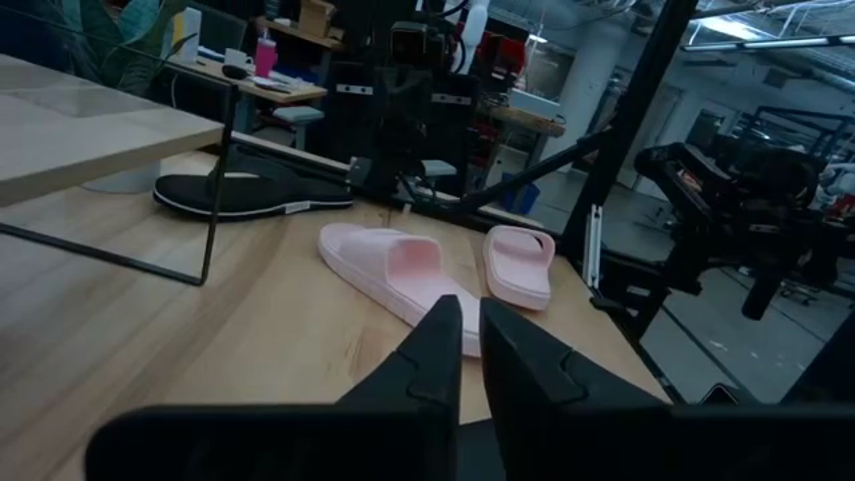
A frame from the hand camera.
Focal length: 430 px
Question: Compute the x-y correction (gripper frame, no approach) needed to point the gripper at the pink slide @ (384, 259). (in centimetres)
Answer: Left 5.9 cm / down 11.1 cm.

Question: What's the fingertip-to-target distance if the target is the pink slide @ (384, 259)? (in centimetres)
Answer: 33.9 cm.

